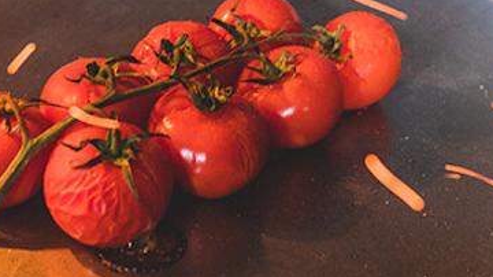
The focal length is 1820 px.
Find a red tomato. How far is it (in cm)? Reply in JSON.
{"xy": [107, 184], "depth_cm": 61.9}
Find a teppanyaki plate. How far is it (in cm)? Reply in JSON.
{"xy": [266, 263], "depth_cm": 64.7}
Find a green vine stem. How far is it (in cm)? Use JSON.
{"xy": [118, 99], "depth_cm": 63.7}
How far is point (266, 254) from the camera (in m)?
0.651
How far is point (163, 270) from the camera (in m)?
0.644
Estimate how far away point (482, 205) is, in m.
0.673
